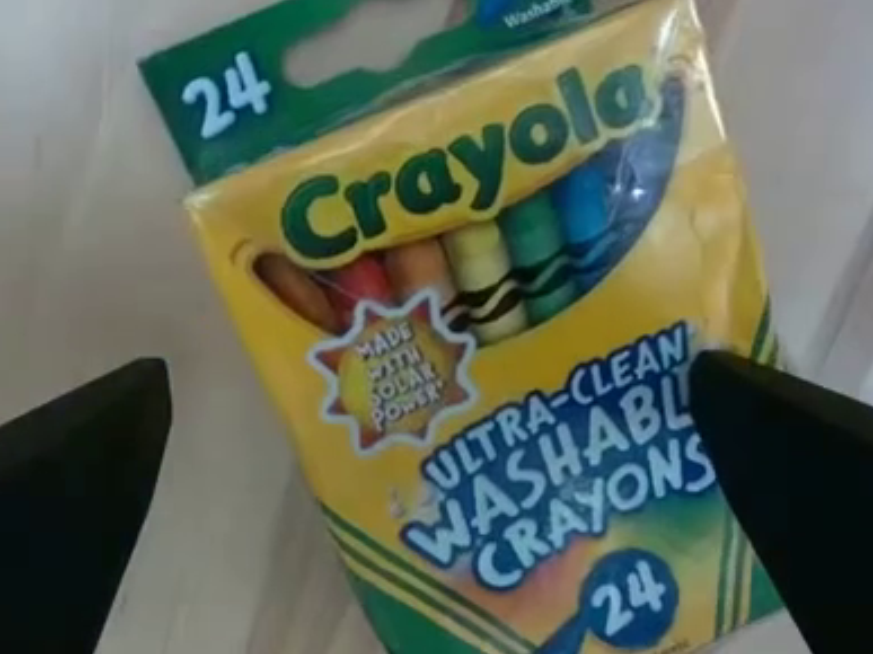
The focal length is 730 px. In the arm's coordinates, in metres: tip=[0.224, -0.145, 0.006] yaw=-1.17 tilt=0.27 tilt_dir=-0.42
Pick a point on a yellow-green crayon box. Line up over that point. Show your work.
Yellow-green crayon box: at (490, 319)
Where the gripper would land: (428, 387)
Offset right in the image: about 0.004 m
Offset up in the image: about 0.014 m
Image right, in the arm's axes = (cos(yaw), sin(yaw)) = (cos(-1.17), sin(-1.17)) = (0.390, -0.921)
Image up, in the arm's axes = (-sin(yaw), cos(yaw)) = (0.921, 0.390)
Move = offset right * image right + offset up * image up = 0.004 * (0.390, -0.921) + 0.014 * (0.921, 0.390) = (0.014, 0.002) m
Goal = tip + move = (0.224, -0.145) + (0.014, 0.002) = (0.238, -0.143) m
Distance to move = sqrt(0.014^2 + 0.002^2) = 0.014 m
Already lined up (within 0.02 m)? 0.014 < 0.02, so yes
